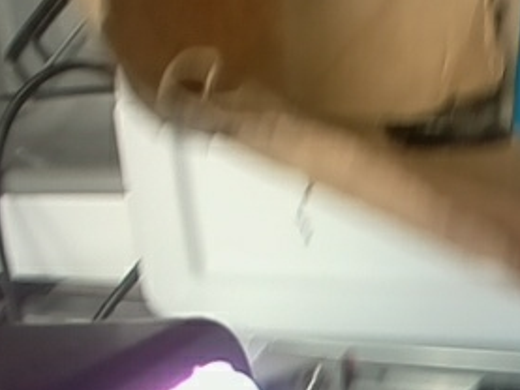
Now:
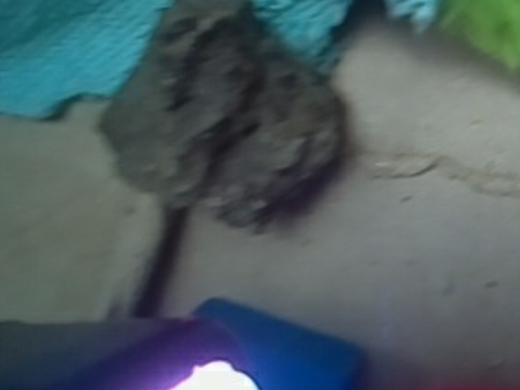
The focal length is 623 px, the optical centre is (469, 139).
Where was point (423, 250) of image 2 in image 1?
out of view
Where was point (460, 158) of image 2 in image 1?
out of view
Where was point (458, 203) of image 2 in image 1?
out of view
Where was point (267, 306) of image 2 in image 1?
out of view
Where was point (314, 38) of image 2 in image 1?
out of view
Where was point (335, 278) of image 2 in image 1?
out of view
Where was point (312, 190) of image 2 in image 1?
out of view
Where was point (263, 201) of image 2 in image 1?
out of view
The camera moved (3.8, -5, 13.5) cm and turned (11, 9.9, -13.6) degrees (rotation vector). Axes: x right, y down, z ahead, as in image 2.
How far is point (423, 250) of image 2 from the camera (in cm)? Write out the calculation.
In image 1: out of view, so can't triangulate
Depth by eye ≈ 11.7 cm
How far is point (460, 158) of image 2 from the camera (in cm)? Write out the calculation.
In image 1: out of view, so can't triangulate
Depth by eye ≈ 11.7 cm
